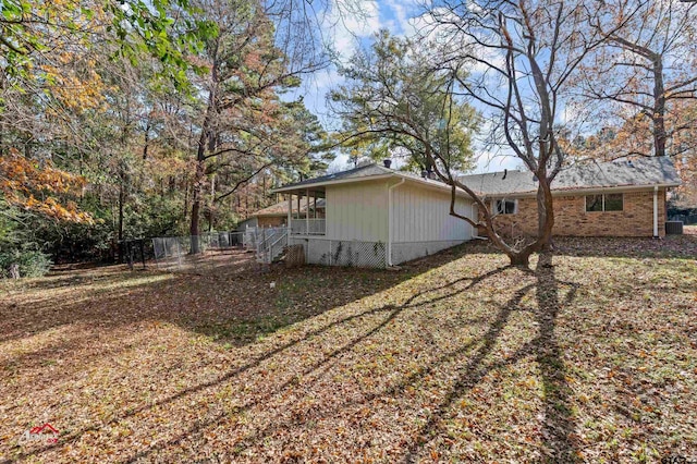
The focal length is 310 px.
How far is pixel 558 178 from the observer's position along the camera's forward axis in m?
14.6

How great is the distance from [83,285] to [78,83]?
8433 mm

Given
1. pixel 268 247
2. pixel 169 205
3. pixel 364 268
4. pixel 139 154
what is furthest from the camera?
pixel 169 205

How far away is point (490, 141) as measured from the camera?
381 inches

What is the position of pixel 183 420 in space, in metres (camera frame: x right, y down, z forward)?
(-1.66, 1.91, 3.09)

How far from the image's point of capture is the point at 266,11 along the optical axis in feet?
9.98

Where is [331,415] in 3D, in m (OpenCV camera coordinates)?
(-0.17, 1.84, 3.08)

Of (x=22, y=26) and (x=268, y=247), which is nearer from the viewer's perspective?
(x=22, y=26)

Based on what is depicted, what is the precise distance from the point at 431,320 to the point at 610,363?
8.07 feet

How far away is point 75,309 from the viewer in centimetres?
760

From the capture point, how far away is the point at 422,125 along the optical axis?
10.9 m

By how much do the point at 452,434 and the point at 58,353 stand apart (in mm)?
6154

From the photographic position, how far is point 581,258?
30.1 ft

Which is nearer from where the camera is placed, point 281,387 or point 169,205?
point 281,387

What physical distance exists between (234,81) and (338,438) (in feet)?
57.8

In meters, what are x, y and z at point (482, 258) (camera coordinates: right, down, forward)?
(4.60, 0.91, 10.47)

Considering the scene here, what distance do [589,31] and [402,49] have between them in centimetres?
544

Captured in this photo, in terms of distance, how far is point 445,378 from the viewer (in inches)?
143

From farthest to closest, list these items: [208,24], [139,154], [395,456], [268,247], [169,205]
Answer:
[169,205]
[139,154]
[268,247]
[208,24]
[395,456]

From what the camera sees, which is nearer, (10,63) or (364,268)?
(10,63)

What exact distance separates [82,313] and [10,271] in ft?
27.3

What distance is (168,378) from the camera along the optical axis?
3.99 metres

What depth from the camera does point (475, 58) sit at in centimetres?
861
